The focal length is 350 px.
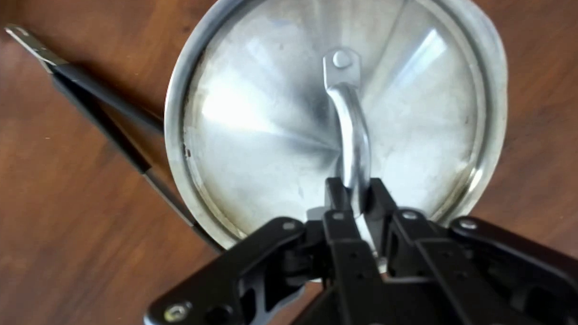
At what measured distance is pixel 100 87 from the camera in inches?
12.92

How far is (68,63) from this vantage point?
0.331 m

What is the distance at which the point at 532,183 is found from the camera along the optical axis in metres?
0.355

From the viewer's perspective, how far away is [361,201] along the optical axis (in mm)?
160

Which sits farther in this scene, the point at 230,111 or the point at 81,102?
the point at 81,102

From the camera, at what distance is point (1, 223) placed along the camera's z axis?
0.430 meters

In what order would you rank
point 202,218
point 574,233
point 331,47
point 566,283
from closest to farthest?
point 566,283
point 331,47
point 202,218
point 574,233

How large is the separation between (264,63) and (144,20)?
18.8cm

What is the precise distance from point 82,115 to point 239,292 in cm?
34.3

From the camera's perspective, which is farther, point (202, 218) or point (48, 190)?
point (48, 190)

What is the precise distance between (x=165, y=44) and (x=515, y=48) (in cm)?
31.3

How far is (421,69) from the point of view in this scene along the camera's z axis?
18.6 centimetres

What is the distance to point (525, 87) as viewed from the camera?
12.43 inches

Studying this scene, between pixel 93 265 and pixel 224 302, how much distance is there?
444mm

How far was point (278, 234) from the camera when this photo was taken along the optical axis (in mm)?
115

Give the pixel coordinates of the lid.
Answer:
[290, 132]

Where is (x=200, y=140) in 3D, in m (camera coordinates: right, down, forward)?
(-0.051, -0.013, 0.202)

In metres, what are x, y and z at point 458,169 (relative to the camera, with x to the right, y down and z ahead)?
(0.098, 0.004, 0.201)
